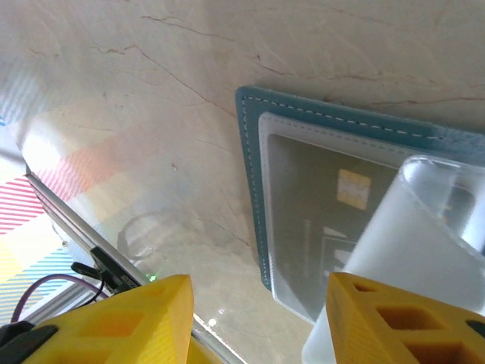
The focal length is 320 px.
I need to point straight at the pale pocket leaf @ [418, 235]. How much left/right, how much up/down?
Right by 36 mm, up by 28 mm.

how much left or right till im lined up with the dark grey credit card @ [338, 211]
Right by 24 mm.

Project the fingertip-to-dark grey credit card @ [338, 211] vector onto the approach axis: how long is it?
12 mm.

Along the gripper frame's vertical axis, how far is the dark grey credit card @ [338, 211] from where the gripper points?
Up by 20 mm.

